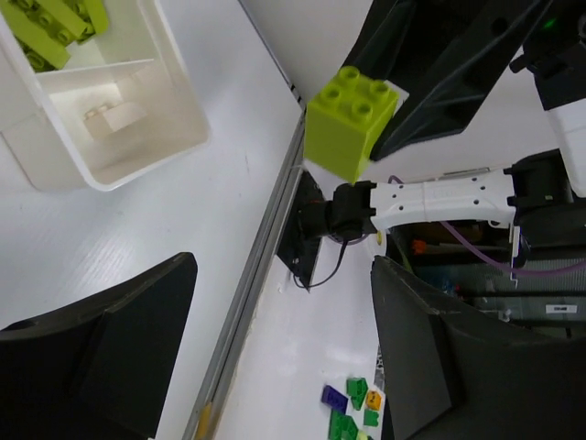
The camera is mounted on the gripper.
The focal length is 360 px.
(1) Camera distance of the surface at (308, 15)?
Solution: 64 cm.
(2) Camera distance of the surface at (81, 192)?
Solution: 34 cm.
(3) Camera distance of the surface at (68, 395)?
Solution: 7 cm.
